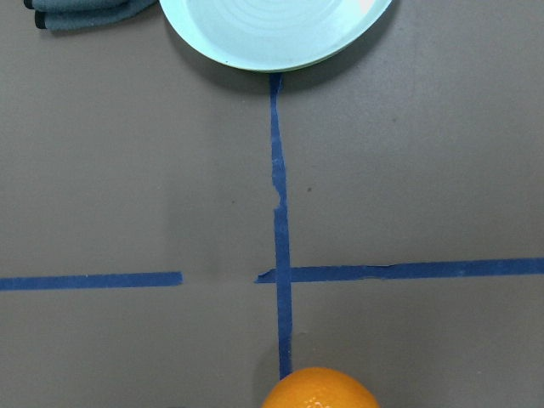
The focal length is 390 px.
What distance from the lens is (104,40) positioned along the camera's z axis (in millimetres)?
319

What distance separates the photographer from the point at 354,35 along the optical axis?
10.57 inches

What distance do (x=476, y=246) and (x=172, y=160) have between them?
0.216 m

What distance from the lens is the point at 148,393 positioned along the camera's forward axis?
269mm

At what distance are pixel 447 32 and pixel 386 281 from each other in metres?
0.176

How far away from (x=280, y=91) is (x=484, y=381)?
0.755 feet

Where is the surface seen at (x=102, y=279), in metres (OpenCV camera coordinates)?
(-0.125, 0.056, 0.288)

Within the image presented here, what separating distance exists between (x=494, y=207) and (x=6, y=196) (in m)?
0.359

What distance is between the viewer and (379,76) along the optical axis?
0.900 ft

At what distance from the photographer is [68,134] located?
1.022ft

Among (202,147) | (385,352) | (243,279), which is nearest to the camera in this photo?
(385,352)

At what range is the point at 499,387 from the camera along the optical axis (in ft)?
0.765

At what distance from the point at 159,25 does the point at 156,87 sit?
5.3 centimetres

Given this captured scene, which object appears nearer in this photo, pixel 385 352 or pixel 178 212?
pixel 385 352

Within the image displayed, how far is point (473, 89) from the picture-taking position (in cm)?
26.2

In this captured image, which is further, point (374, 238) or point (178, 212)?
point (178, 212)

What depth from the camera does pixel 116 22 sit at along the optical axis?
12.58 inches

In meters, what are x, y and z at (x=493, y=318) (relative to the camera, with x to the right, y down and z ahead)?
(0.134, 0.071, 0.239)

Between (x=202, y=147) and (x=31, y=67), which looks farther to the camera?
(x=31, y=67)

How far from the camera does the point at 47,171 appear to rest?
1.017 ft

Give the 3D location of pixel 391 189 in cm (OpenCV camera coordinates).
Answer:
(7.9, -0.9, 26.1)

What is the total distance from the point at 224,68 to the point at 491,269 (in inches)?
9.06

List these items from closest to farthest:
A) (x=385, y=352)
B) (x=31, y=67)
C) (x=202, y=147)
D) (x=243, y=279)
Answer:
(x=385, y=352)
(x=243, y=279)
(x=202, y=147)
(x=31, y=67)
